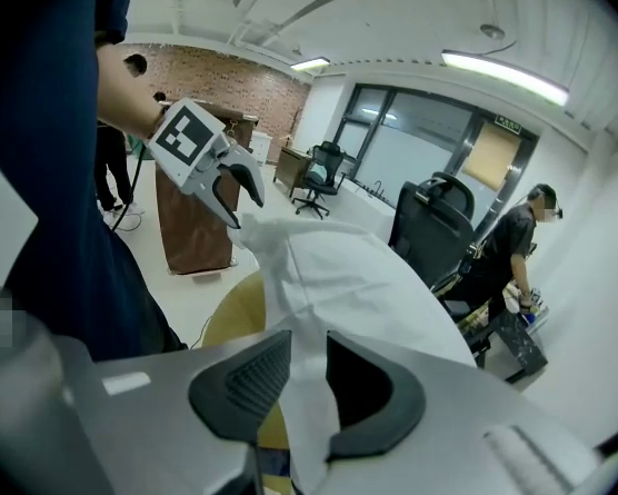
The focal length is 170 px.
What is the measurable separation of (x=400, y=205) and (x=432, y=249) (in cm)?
33.9

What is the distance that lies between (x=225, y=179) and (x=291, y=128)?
4458 millimetres

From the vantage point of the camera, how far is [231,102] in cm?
300.0

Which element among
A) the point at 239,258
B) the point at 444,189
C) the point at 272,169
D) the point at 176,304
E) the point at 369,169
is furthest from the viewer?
the point at 272,169

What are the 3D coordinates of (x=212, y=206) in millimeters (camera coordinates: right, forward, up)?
(-145, 231, 62)

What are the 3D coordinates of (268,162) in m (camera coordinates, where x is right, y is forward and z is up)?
(-1.110, 4.269, 2.313)

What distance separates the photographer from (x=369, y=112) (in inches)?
108.81

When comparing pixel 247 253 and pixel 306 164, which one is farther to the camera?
pixel 306 164

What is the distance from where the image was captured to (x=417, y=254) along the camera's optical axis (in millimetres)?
744

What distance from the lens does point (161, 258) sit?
42.36 inches

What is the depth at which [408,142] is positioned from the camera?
2313 millimetres

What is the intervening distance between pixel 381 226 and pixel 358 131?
2.254m

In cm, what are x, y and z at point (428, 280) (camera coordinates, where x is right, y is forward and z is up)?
(52.3, 63.7, -14.5)

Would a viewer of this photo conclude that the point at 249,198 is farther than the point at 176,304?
Yes

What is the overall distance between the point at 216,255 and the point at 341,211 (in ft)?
6.993

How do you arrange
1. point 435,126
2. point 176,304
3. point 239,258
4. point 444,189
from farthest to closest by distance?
point 435,126 > point 239,258 > point 176,304 > point 444,189

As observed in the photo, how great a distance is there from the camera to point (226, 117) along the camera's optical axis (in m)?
0.518

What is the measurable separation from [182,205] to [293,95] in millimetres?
4675

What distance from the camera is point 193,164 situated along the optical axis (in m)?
0.164

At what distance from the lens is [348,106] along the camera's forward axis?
306.8 cm

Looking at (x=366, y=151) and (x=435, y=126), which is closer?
(x=435, y=126)

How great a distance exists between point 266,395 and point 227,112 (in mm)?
795

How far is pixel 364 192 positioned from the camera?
275.2cm
